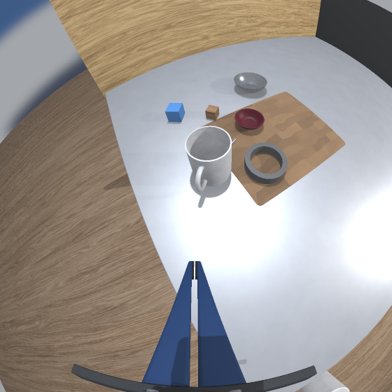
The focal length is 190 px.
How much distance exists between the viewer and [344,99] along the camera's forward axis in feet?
1.558

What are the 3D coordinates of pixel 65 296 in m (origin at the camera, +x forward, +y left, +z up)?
(1.151, 1.117, -0.864)

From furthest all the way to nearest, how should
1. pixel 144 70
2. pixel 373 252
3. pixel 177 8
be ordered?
1. pixel 144 70
2. pixel 177 8
3. pixel 373 252

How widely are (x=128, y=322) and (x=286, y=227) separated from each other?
126.2cm

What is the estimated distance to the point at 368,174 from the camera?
1.158 feet

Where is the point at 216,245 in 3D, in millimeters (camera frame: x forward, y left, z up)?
(355, -41, -97)

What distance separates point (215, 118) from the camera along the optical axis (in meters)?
0.485

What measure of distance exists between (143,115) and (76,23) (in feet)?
1.607

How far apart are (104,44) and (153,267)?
1.283 metres

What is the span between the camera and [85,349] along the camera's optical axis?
0.943m

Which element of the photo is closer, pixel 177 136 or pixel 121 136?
pixel 177 136

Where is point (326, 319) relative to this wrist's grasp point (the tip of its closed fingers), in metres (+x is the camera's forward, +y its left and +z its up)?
(0.104, -0.265, -0.195)

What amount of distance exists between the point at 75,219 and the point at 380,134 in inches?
82.19

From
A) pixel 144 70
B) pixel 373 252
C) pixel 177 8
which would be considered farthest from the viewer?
pixel 144 70

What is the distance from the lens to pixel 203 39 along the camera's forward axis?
2.125 feet

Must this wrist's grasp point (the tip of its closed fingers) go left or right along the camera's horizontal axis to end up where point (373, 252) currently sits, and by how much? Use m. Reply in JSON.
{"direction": "right", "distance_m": 0.420}

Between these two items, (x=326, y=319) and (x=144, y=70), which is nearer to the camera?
(x=326, y=319)

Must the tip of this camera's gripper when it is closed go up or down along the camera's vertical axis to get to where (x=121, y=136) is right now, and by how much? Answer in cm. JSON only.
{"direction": "up", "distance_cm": 24.3}

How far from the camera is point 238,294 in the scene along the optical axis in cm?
30.9

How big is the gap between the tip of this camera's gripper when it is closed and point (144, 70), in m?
0.852

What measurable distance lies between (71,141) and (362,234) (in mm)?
2689

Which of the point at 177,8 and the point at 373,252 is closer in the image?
the point at 373,252

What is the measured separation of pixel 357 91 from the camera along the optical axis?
0.490m

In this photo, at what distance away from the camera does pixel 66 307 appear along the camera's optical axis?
1.109 m

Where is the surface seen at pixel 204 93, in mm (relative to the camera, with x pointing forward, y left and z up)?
(552, -27, 342)

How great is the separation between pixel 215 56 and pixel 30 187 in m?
2.583

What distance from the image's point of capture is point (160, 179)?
436 mm
